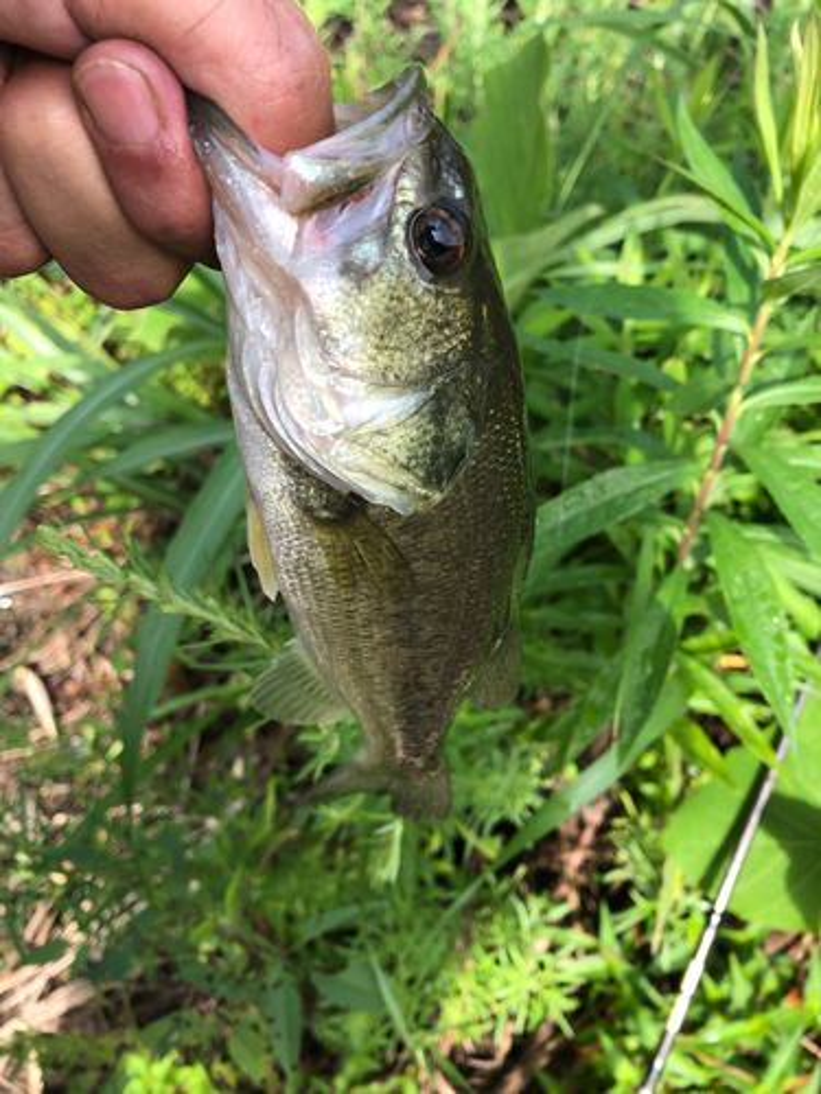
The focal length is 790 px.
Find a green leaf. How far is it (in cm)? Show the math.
Pixel: (187, 580)
Edges: (125, 799), (235, 445)
Size in pixels = √((235 − 125)² + (799 − 445)²) = 371 px
True size ≈ 13.5 cm
Distance from the camera = focal length × true size / size in pixels = 790 × 13.5 / 371 = 28.7 cm
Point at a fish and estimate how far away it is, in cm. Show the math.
Pixel: (373, 434)
Edges: (340, 106), (419, 815)
Size in pixels = √((419 − 340)² + (815 − 106)²) = 713 px
True size ≈ 16.2 cm
Distance from the camera = focal length × true size / size in pixels = 790 × 16.2 / 713 = 17.9 cm
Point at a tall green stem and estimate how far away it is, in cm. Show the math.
Pixel: (734, 410)
Edges: (681, 563), (787, 235)
Size in pixels = √((787 − 681)² + (563 − 235)²) = 345 px
True size ≈ 10.7 cm
Distance from the camera = focal length × true size / size in pixels = 790 × 10.7 / 345 = 24.5 cm
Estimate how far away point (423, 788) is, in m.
0.238
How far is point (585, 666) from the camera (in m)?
0.300
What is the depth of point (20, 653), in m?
0.389
